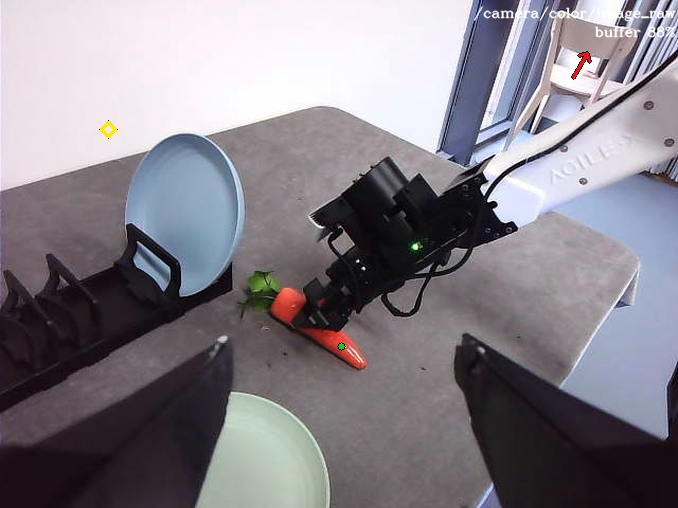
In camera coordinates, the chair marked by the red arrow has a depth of 271.0 cm.
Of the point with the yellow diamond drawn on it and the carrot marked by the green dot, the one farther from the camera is the point with the yellow diamond drawn on it.
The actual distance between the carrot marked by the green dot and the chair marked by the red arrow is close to 282.2 cm.
